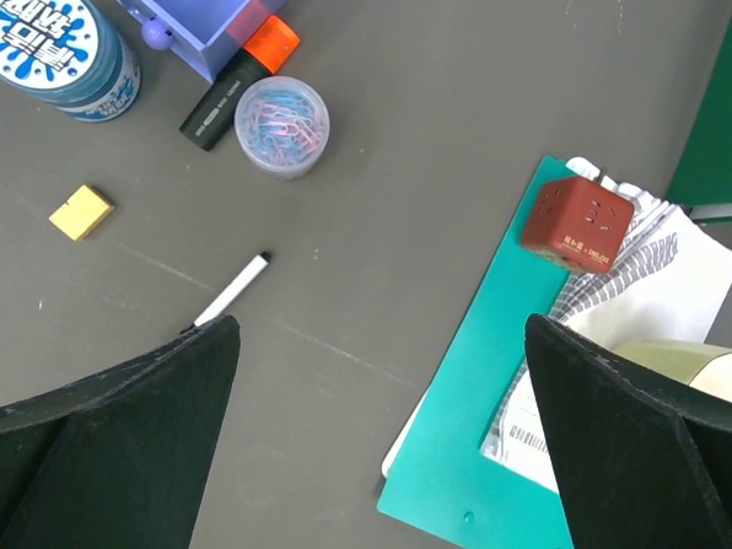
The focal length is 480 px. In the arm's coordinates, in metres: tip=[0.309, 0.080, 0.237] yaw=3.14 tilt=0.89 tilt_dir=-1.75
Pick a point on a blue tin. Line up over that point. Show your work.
Blue tin: pixel (64, 54)
Going straight down, the gripper lands at: (320, 285)
Gap right in the picture ~ -0.148 m
Gap up in the picture ~ 0.132 m
Picture right, in the arm's axes = (cos(yaw), sin(yaw)) = (cos(3.14), sin(3.14)) = (-1.000, 0.002)
Picture up, in the arm's axes = (-sin(yaw), cos(yaw)) = (-0.002, -1.000)
Move = gap right * picture right + gap up * picture up = -0.148 * (-1.000, 0.002) + 0.132 * (-0.002, -1.000) = (0.148, -0.132) m
New position = tip + move = (0.309, 0.080) + (0.148, -0.132) = (0.457, -0.052) m
Distance to move = sqrt(0.148**2 + (-0.132)**2) = 0.198 m
Lined up before the move (within 0.02 m)? 0.198 >= 0.02, so no
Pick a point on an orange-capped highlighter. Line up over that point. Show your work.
Orange-capped highlighter: pixel (263, 54)
Going straight down, the gripper lands at: (320, 285)
Gap right in the picture ~ -0.043 m
Gap up in the picture ~ 0.161 m
Picture right, in the arm's axes = (cos(yaw), sin(yaw)) = (cos(3.14), sin(3.14)) = (-1.000, 0.002)
Picture up, in the arm's axes = (-sin(yaw), cos(yaw)) = (-0.002, -1.000)
Move = gap right * picture right + gap up * picture up = -0.043 * (-1.000, 0.002) + 0.161 * (-0.002, -1.000) = (0.043, -0.161) m
New position = tip + move = (0.309, 0.080) + (0.043, -0.161) = (0.352, -0.081) m
Distance to move = sqrt(0.043**2 + (-0.161)**2) = 0.167 m
Lined up before the move (within 0.02 m)? 0.167 >= 0.02, so no
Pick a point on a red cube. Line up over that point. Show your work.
Red cube: pixel (580, 220)
Going straight down, the gripper lands at: (320, 285)
Gap right in the picture ~ 0.179 m
Gap up in the picture ~ 0.049 m
Picture right, in the arm's axes = (cos(yaw), sin(yaw)) = (cos(3.14), sin(3.14)) = (-1.000, 0.002)
Picture up, in the arm's axes = (-sin(yaw), cos(yaw)) = (-0.002, -1.000)
Move = gap right * picture right + gap up * picture up = 0.179 * (-1.000, 0.002) + 0.049 * (-0.002, -1.000) = (-0.179, -0.049) m
New position = tip + move = (0.309, 0.080) + (-0.179, -0.049) = (0.130, 0.031) m
Distance to move = sqrt((-0.179)**2 + (-0.049)**2) = 0.186 m
Lined up before the move (within 0.02 m)? 0.186 >= 0.02, so no
